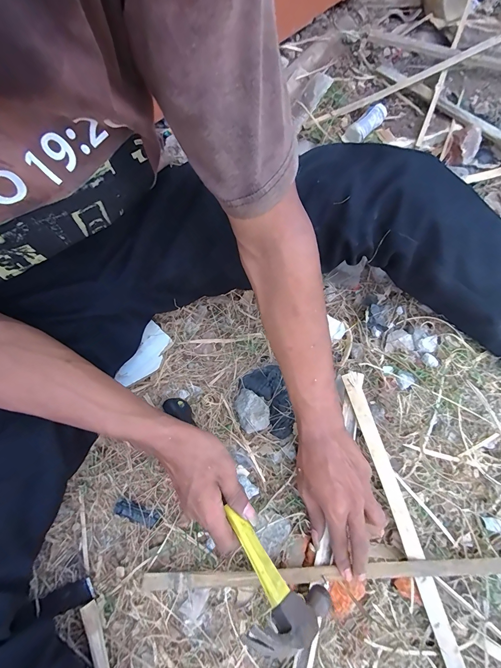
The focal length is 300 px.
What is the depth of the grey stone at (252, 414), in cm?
41.9
